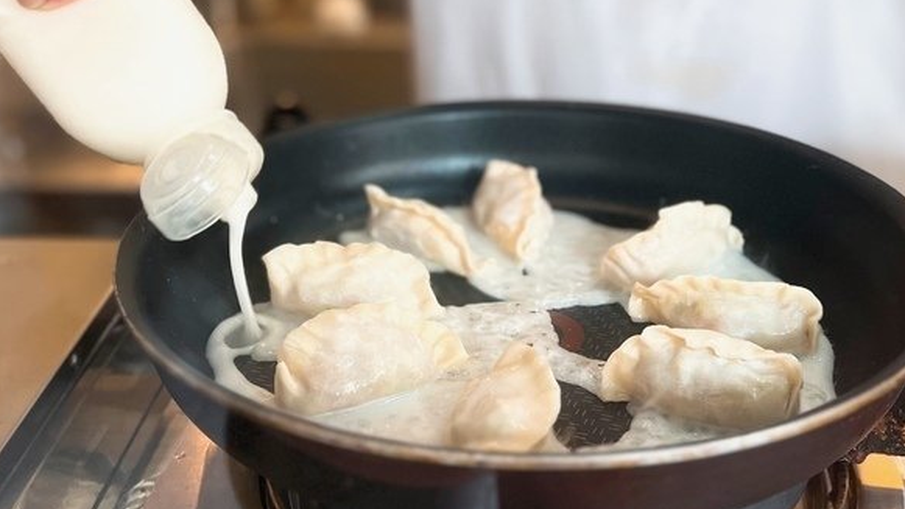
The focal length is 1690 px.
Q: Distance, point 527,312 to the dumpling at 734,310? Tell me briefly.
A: The dumpling at 734,310 lies at a distance from point 527,312 of about 8.3 centimeters.
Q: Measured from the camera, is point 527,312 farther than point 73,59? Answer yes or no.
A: Yes.
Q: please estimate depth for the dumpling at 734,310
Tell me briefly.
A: The estimated depth of the dumpling at 734,310 from the camera is 58.9 centimeters.
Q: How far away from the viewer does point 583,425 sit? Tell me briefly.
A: Measured from the camera, point 583,425 is 56.1 centimeters away.
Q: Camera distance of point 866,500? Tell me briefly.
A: Point 866,500 lies at roughly 56.8 centimeters from the camera.
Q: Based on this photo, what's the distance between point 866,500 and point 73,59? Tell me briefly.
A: Between point 866,500 and point 73,59, the distance is 30.1 centimeters.
